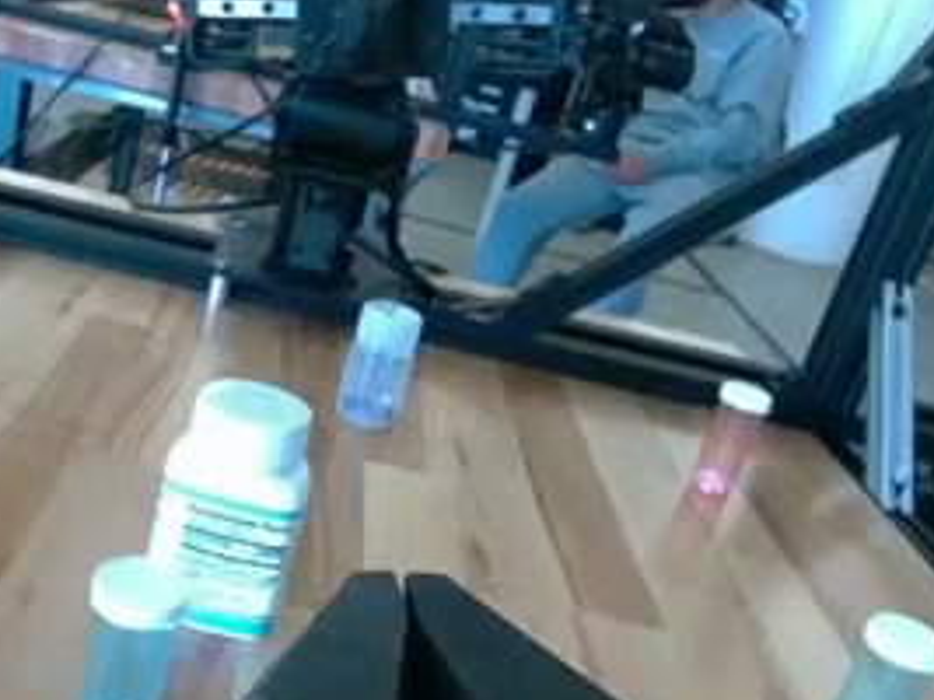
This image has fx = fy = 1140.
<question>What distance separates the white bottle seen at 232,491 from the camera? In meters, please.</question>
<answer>0.38 meters</answer>
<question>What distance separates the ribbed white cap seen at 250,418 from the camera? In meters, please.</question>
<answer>0.37 meters</answer>
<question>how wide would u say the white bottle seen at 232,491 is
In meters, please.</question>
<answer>0.05 meters</answer>
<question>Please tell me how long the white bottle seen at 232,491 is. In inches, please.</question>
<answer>3 inches</answer>
